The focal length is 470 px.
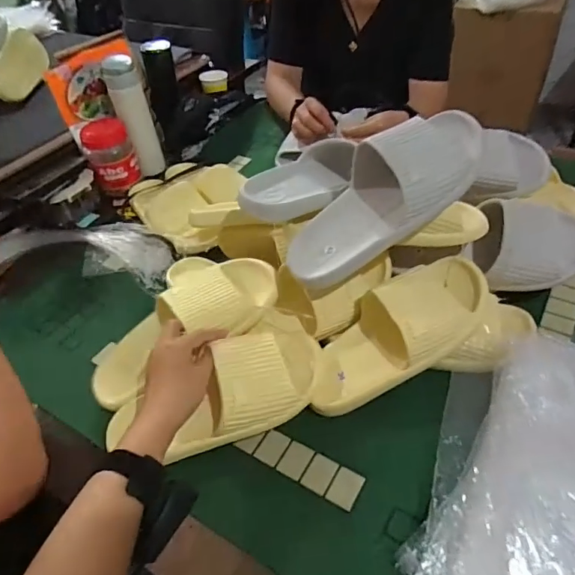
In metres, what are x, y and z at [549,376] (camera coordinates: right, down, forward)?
(0.276, 0.093, 0.490)

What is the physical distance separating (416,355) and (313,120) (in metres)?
0.531

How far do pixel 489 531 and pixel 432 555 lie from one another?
0.177 feet

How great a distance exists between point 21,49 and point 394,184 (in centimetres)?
100.7

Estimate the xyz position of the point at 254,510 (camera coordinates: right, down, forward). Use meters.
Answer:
(-0.038, 0.252, 0.528)

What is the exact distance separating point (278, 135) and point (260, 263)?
0.496 metres

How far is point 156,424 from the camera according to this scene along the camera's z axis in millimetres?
430

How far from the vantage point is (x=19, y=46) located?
105.5 centimetres

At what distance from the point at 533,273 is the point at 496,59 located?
152.4cm

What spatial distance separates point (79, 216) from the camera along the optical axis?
0.874 meters

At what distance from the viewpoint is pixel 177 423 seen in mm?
448

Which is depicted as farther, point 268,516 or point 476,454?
point 268,516

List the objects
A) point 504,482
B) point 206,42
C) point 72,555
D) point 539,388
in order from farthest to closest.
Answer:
1. point 206,42
2. point 539,388
3. point 504,482
4. point 72,555

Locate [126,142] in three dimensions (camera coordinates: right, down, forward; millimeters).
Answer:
(-304, -274, 882)

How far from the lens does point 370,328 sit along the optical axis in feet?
1.857

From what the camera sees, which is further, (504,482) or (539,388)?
(539,388)

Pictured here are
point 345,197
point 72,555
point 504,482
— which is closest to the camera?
point 72,555

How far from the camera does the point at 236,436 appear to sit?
1.648 ft

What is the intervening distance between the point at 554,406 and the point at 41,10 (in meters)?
1.589

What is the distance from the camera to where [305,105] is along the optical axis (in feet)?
2.852

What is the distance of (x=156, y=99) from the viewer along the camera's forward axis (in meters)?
1.004

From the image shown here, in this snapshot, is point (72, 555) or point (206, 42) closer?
point (72, 555)

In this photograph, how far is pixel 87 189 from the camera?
85.5 centimetres
